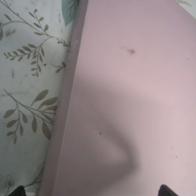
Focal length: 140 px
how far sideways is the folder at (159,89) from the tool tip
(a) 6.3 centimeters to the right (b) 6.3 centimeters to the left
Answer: (a)
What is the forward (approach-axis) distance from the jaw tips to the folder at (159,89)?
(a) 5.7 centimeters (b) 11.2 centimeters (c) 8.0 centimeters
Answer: (a)
